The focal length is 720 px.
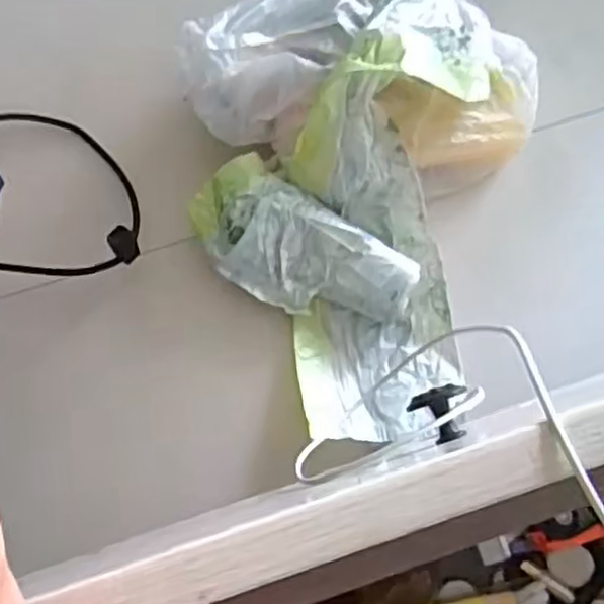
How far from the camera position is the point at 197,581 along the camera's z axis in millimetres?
227

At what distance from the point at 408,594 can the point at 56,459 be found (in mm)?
240

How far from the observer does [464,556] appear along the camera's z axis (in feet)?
1.210

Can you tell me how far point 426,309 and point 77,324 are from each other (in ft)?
0.810

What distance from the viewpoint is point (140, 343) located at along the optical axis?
1.638ft

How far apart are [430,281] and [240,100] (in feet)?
0.598

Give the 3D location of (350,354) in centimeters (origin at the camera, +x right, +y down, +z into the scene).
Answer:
(3.4, 3.7, 51.4)

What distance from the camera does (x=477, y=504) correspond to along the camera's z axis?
23.5cm

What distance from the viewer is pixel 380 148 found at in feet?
1.615

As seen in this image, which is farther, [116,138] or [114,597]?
[116,138]

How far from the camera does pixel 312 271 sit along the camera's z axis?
492 mm

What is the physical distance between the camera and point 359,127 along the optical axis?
0.476 meters

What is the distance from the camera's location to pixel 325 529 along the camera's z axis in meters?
0.232

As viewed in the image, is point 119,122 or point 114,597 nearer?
point 114,597

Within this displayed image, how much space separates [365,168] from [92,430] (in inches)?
9.92

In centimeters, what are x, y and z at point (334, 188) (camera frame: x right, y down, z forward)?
(2.2, -7.8, 49.7)

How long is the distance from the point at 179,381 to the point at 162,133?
181mm

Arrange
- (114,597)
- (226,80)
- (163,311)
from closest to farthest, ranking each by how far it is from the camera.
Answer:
(114,597)
(226,80)
(163,311)

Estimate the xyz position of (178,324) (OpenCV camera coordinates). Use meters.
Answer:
(-0.087, 0.015, 0.505)

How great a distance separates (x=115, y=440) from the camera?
1.541 feet

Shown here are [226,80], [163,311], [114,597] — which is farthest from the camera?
[163,311]

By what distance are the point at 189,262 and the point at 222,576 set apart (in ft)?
1.047
